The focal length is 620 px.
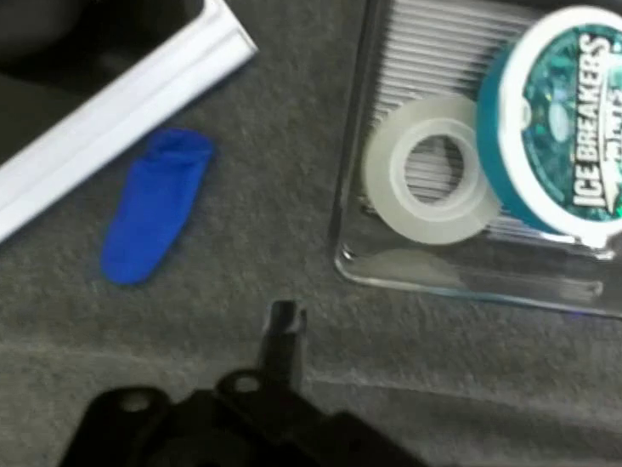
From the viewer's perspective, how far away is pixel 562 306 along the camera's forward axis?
0.837 feet

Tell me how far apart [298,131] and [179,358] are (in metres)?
0.105

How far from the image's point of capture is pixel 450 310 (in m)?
0.257

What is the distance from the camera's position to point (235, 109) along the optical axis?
0.246m

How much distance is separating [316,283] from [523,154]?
97mm

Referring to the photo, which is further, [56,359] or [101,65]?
[56,359]

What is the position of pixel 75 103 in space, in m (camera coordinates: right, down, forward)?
(-0.085, -0.047, 0.237)

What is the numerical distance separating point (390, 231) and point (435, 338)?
50 millimetres

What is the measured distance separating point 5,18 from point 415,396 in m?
0.199

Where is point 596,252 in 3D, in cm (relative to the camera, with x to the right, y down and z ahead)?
(11.9, 0.8, 25.2)

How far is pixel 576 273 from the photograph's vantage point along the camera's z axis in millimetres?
253

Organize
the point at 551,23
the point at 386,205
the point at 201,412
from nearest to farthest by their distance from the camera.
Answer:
the point at 201,412 → the point at 551,23 → the point at 386,205

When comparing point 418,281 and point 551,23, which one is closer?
point 551,23

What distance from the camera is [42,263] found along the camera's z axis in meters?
0.256

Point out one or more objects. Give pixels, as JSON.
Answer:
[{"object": "clear plastic bin", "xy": [463, 285]}]

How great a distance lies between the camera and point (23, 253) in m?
0.256

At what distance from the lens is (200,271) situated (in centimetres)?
25.6

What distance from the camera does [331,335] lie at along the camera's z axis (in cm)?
25.9
